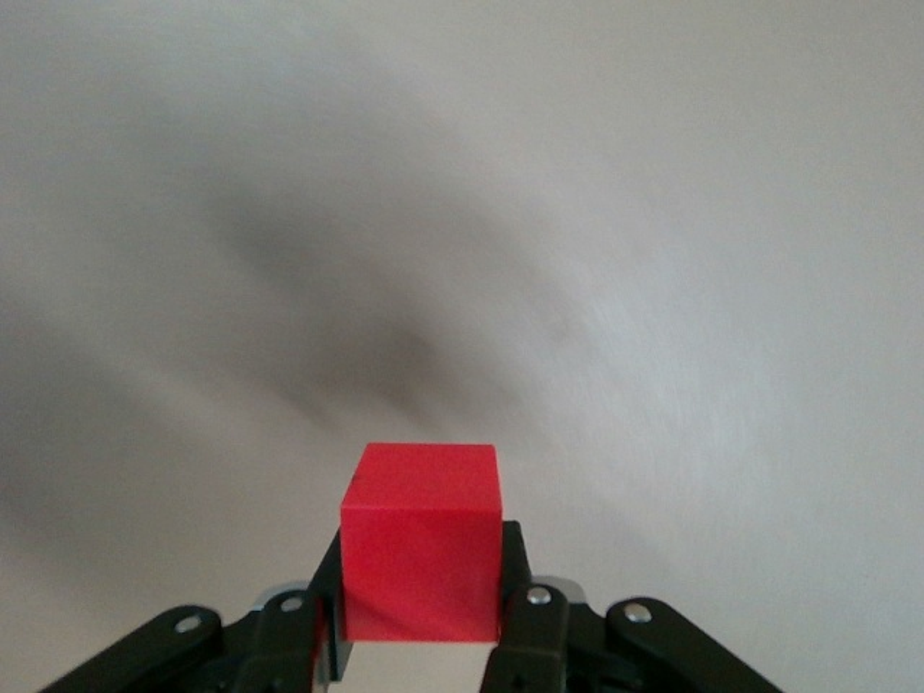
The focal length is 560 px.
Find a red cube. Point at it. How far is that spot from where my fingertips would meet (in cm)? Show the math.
Where the fingertips would meet: at (428, 552), depth ≈ 16.4 cm
Red cube: at (422, 513), depth ≈ 12.1 cm
Forward = object depth - fingertip depth = 12.1 - 16.4 = -4.3 cm
Right of the fingertips ≈ 0.1 cm
Down from the fingertips ≈ -2.4 cm
Distance = √(forward² + right² + down²) = √((-4.3)² + 0.1² + (-2.4)²) = 4.9 cm
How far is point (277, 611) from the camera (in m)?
0.113
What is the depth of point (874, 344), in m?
0.227
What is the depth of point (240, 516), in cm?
25.3
